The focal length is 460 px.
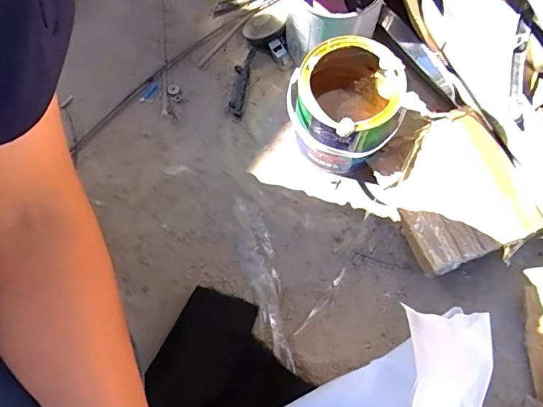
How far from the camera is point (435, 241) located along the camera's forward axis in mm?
643

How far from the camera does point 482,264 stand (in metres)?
0.691

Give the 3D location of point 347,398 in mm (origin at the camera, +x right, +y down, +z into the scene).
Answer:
(93, 240, 570)

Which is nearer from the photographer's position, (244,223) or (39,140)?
(39,140)

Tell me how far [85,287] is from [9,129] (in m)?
0.129

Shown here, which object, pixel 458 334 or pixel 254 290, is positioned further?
pixel 254 290

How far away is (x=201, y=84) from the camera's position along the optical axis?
2.670 ft

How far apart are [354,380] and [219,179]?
1.198 feet

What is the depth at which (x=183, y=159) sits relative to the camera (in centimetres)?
76.2

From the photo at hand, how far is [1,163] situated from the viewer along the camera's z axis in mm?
287

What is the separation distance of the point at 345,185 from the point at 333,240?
0.312 ft

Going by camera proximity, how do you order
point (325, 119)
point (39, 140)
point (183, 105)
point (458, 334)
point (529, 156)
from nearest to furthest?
point (39, 140) < point (458, 334) < point (325, 119) < point (529, 156) < point (183, 105)

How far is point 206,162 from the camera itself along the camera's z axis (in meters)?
0.761

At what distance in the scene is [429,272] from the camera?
639 millimetres

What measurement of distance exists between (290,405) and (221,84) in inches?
21.09

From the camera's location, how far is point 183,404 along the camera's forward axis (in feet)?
2.121

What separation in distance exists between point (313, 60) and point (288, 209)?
0.760 feet

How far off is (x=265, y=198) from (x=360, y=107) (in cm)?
20.8

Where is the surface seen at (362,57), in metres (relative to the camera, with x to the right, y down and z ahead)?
(0.140, -0.224, 0.700)

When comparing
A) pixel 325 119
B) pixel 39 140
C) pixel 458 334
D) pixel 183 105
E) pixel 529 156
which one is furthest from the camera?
pixel 183 105

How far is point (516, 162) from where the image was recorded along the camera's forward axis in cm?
69.1

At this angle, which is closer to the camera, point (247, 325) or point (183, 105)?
point (247, 325)

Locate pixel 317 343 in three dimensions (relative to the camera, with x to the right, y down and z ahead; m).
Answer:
(0.065, 0.198, 0.654)
